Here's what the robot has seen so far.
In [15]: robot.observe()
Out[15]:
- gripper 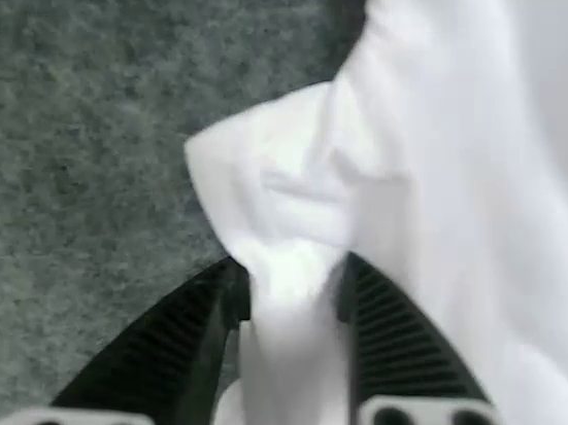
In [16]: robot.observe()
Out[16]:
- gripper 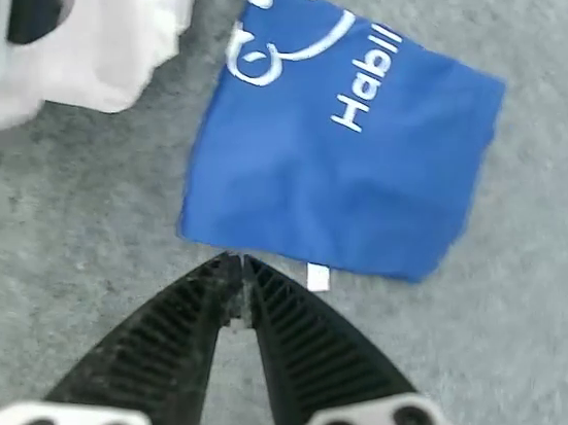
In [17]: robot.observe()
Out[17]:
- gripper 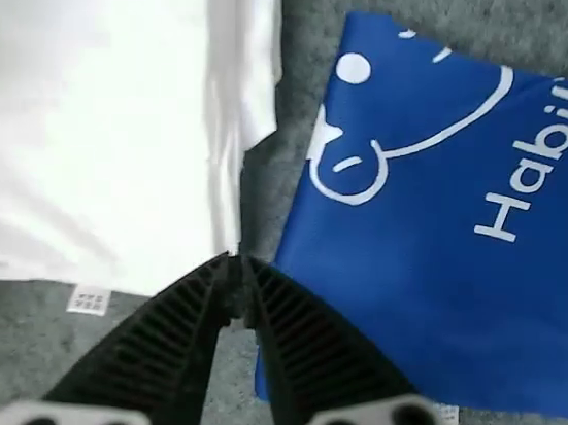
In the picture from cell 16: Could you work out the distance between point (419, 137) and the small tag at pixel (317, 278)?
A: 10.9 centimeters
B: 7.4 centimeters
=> A: 10.9 centimeters
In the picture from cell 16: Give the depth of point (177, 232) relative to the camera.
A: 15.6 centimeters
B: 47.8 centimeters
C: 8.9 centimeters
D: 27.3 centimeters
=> D: 27.3 centimeters
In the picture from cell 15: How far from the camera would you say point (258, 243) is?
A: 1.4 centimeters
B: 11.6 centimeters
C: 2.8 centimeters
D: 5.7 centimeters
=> B: 11.6 centimeters
